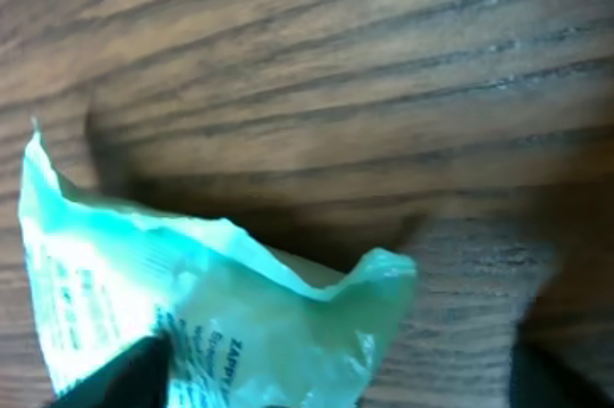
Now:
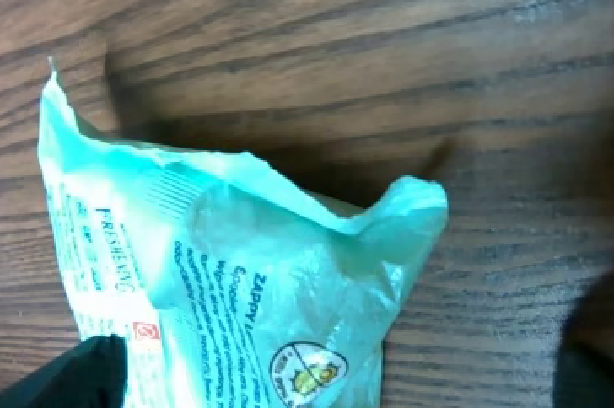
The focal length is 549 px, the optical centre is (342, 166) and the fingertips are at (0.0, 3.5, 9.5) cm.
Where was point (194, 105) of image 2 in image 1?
[172, 166]
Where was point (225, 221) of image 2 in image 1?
[203, 286]
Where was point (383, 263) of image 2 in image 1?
[356, 331]
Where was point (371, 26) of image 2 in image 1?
[342, 98]
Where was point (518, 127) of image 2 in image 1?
[481, 197]
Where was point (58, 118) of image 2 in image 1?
[40, 180]
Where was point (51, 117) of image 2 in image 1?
[33, 178]
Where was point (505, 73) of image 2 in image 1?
[468, 146]
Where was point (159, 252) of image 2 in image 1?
[138, 313]
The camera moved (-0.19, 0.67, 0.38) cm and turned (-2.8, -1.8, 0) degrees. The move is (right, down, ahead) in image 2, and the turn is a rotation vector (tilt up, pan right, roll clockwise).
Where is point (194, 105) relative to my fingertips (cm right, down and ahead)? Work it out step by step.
In image 1: (172, 166)
Lens distortion: small
Without the rotation = (172, 166) rotated by (2.8, 1.8, 0) degrees = (191, 139)
Shift in y = 139 − 105 = 34 px
Pixels from centre = 139 − 166 = -27 px
Depth = (focal length × move down − pixels from centre × move ahead) ÷ shift = (549 × 0.67 − (-27) × 0.38) ÷ 34 = (367.83 − (-10.26)) ÷ 34 = 378.09 ÷ 34 = 11.1 cm
Right of the camera = (x − centre x) × depth ÷ focal length = (194 − 342) × 11.1 ÷ 549 = -3.0 cm
Down from the camera = (y − centre y) × depth ÷ focal length = (105 − 166) × 11.1 ÷ 549 = -1.2 cm
Offset = (right, down, depth) − fingertips = (-3.0, -1.2, 11.1) − (0.0, 3.5, 9.5) = (-3.0, -4.7, 1.6) cm
Between the fingers? no
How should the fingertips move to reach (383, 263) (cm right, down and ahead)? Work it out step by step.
In image 1: (356, 331)
Lens distortion: small
Without the rotation = (356, 331) rotated by (2.8, 1.8, 0) degrees = (373, 302)
Shift in y = 302 − 263 = 39 px
Pixels from centre = 302 − 166 = 136 px
Depth = (focal length × move down − pixels from centre × move ahead) ÷ shift = (549 × 0.67 − 136 × 0.38) ÷ 39 = (367.83 − 51.68) ÷ 39 = 316.15 ÷ 39 = 8.1 cm
Right of the camera = (x − centre x) × depth ÷ focal length = (383 − 342) × 8.1 ÷ 549 = 0.6 cm
Down from the camera = (y − centre y) × depth ÷ focal length = (263 − 166) × 8.1 ÷ 549 = 1.4 cm
Offset = (right, down, depth) − fingertips = (0.6, 1.4, 8.1) − (0.0, 3.5, 9.5) = (0.6, -2.1, -1.4) cm
Between the fingers? no
